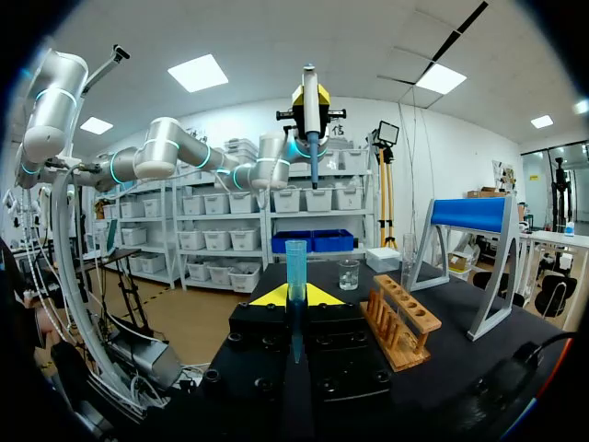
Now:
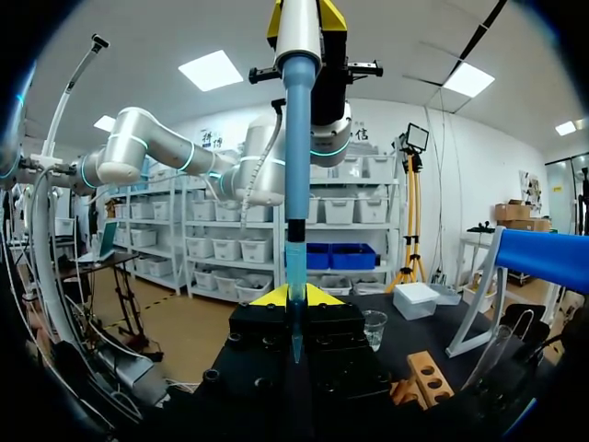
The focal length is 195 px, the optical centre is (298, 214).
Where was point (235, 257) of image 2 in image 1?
[225, 247]
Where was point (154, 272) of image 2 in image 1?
[146, 268]
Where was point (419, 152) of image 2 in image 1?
[390, 145]
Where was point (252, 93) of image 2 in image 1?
[235, 94]
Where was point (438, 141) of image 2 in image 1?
[410, 134]
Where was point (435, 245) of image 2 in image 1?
[409, 229]
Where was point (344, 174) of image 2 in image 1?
[322, 167]
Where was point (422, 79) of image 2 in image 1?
[395, 79]
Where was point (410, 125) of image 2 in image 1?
[382, 122]
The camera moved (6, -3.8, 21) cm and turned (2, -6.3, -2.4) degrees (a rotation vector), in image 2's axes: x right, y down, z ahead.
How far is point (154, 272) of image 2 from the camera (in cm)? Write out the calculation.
In image 1: (146, 268)
Lens distortion: too large to triangulate
Depth ≈ 215.9 cm
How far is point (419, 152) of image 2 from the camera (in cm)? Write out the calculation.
In image 1: (390, 145)
Lens distortion: too large to triangulate
Depth ≈ 153.5 cm
